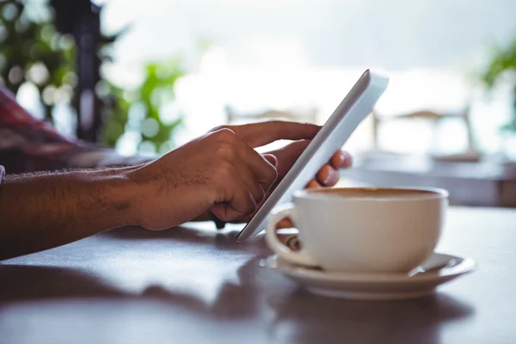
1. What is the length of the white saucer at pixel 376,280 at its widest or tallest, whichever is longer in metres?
0.144
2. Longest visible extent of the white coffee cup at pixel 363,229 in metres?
0.124
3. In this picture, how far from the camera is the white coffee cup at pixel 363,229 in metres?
0.648
